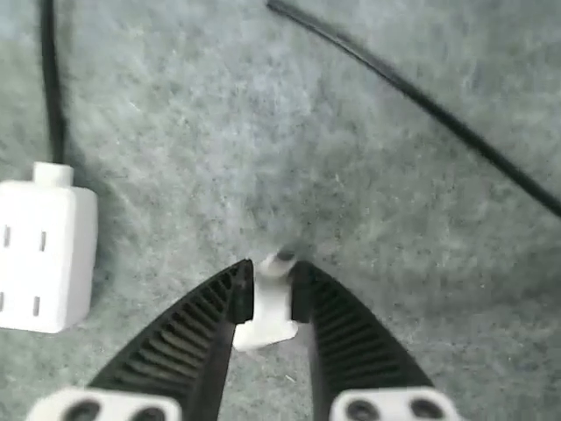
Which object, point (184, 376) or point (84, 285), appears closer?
point (184, 376)

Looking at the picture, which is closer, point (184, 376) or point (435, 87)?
point (184, 376)

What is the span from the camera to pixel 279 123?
0.144m

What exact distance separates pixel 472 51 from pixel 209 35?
0.296ft

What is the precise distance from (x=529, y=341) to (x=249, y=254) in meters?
0.114

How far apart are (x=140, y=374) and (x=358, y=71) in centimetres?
11.5

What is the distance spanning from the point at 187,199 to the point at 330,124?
60 millimetres

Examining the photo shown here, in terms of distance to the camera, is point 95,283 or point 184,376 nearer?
point 184,376

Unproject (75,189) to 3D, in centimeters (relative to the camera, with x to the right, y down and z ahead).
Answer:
(-7.1, -0.6, 14.1)

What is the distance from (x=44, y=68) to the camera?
0.146 metres

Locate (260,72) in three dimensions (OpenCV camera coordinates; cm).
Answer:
(-0.6, -4.7, 14.1)

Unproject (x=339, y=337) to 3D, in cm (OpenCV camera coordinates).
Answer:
(1.5, 3.1, 9.4)

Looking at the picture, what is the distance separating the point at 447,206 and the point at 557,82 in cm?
5.5

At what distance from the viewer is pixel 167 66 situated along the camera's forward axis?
0.462ft

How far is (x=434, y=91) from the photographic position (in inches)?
5.48

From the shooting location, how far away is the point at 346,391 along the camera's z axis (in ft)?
0.258

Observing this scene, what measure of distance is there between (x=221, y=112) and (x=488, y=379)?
0.147m

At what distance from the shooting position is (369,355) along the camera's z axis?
0.290 ft

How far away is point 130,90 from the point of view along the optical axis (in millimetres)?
143

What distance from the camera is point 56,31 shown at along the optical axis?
0.141 metres

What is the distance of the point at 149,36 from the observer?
139 mm
